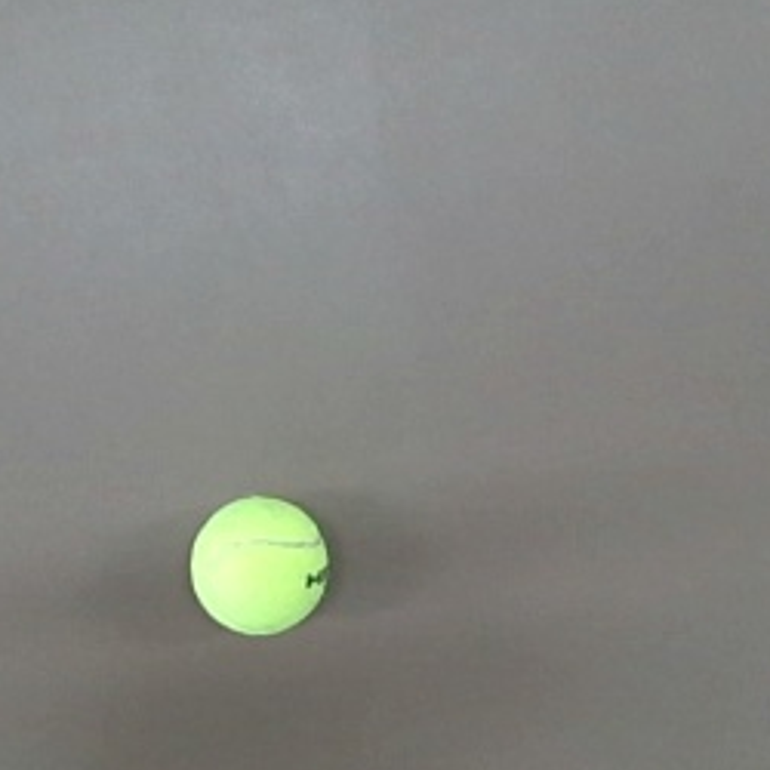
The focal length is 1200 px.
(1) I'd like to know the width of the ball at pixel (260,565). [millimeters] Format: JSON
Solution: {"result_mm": 65}
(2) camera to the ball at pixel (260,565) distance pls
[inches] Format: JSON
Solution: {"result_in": 21.8}
